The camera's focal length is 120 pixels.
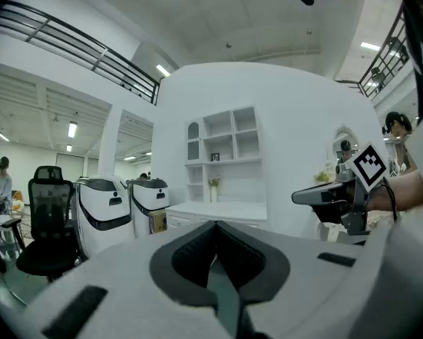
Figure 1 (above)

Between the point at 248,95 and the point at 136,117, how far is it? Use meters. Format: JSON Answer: {"value_m": 2.19}
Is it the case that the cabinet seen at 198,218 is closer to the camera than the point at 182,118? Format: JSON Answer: {"value": true}
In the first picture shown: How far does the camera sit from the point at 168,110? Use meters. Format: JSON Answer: {"value_m": 2.22}
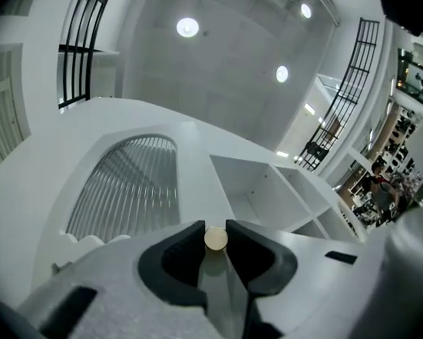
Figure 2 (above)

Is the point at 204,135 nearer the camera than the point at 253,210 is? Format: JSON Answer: {"value": false}
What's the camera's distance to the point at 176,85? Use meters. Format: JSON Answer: {"value_m": 3.57}
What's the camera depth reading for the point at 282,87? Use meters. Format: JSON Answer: {"value_m": 3.65}
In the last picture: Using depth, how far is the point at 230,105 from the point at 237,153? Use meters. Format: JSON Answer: {"value_m": 4.07}
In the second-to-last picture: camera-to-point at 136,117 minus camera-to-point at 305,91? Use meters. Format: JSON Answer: {"value_m": 0.90}
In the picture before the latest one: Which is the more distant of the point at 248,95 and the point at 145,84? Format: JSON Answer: {"value": "point at 145,84"}
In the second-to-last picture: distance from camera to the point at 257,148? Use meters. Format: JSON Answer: {"value_m": 1.39}
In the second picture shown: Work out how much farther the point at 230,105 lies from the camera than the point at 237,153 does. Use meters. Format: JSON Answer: {"value_m": 3.19}
